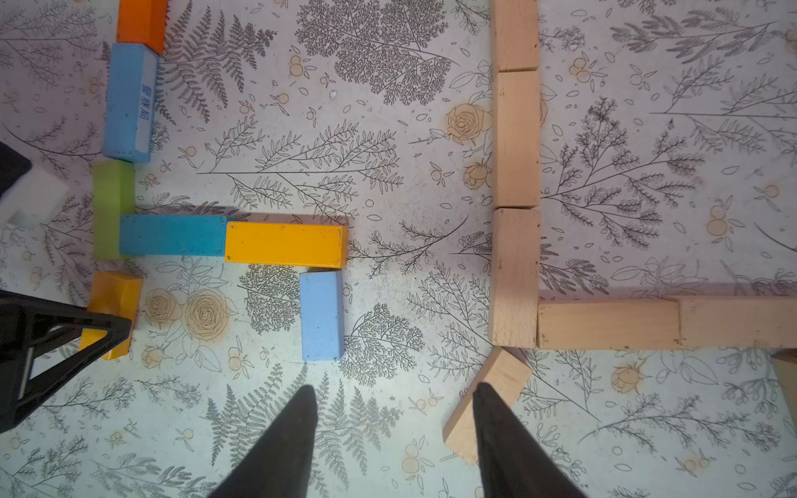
How long does the long yellow painted bar at (285, 245) measure from end to end? [m]
around 0.094 m
The pale-blue painted bar at (322, 314) — depth? [m]
around 0.207 m
Let me know whether the pale-blue painted bar at (322, 314) exceeds 0.058 m in width.
no
Please compute the straight-line distance between the pale-blue painted bar at (322, 314) and the long yellow painted bar at (285, 245). [m]
around 0.056 m
